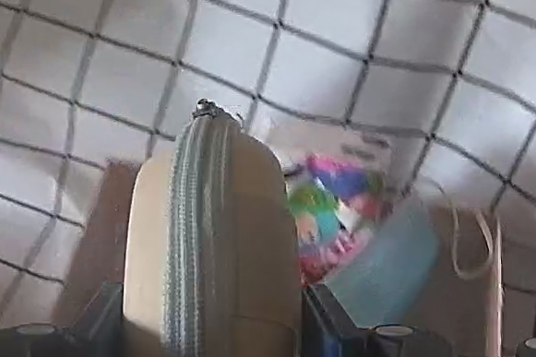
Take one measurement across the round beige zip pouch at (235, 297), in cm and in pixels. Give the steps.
Actual span ≈ 3.1 cm
Opposite edges: (123, 297), (302, 297)
Span in pixels = 302 − 123 = 179 px
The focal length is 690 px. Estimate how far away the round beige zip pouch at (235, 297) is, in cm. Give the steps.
Distance from the camera = focal length × actual span ÷ span in pixels = 690 × 3.1 ÷ 179 = 11.9 cm
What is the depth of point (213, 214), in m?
0.116
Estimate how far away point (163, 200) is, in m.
0.120
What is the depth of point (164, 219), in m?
0.117
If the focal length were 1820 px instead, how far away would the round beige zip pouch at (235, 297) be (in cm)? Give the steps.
Distance from the camera = focal length × actual span ÷ span in pixels = 1820 × 3.1 ÷ 179 = 31.5 cm
